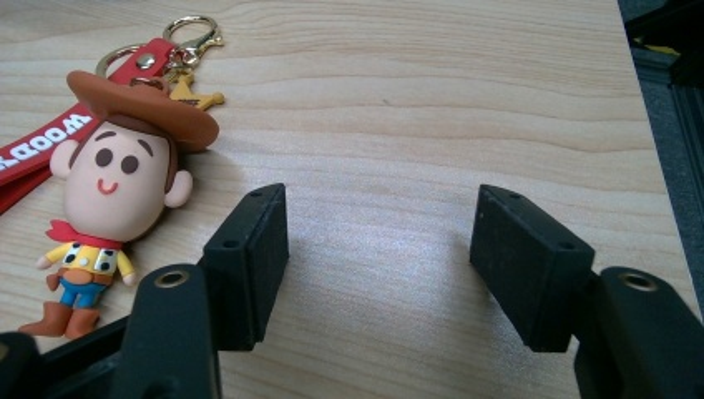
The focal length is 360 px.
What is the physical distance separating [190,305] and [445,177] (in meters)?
0.090

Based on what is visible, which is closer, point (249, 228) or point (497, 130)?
point (249, 228)

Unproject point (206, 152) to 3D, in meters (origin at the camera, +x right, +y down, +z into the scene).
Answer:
(-0.051, -0.016, 0.126)

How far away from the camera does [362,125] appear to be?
0.132m

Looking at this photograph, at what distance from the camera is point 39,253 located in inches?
4.25

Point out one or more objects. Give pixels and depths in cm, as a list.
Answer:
- cowboy keychain [117, 206]: 9.4 cm

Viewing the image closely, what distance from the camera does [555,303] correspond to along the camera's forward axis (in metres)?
0.067

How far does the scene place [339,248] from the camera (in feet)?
0.358

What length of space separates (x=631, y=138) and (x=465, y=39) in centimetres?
7.6

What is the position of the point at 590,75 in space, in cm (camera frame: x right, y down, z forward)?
(9.7, -5.0, 14.6)

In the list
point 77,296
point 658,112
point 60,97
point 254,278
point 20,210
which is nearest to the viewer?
point 254,278

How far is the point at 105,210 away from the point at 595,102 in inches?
6.68

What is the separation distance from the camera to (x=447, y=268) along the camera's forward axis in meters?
0.106

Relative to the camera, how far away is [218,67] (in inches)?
5.81

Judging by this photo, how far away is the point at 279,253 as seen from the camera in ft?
0.284

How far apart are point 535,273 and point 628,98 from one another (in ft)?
0.376

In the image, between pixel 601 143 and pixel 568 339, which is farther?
pixel 601 143

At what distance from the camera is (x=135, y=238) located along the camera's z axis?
4.10 inches
